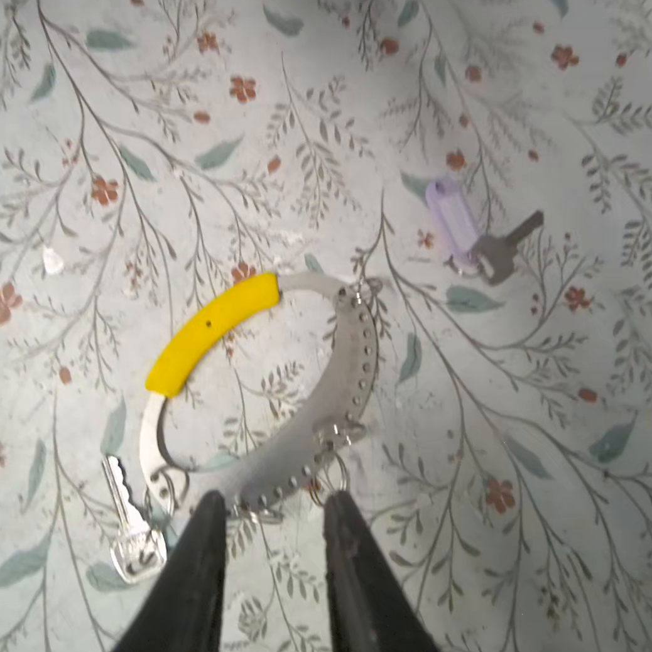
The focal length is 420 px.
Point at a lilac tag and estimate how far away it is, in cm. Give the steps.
Position in the image: (449, 208)
Edge pixels: (436, 179), (474, 265)
Size in pixels = √((474 − 436)² + (265 − 179)²) = 94 px
True size ≈ 4.9 cm
Depth = focal length × true size ÷ size in pixels = 420 × 4.9 ÷ 94 = 21.9 cm
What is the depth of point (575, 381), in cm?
22.2
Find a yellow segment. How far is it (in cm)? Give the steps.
Position in the image: (252, 294)
Edge pixels: (147, 389), (274, 274)
Size in pixels = √((274 − 147)² + (389 − 274)²) = 171 px
True size ≈ 8.2 cm
Depth = focal length × true size ÷ size in pixels = 420 × 8.2 ÷ 171 = 20.1 cm
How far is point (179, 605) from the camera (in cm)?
6.2
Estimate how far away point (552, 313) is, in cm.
22.9
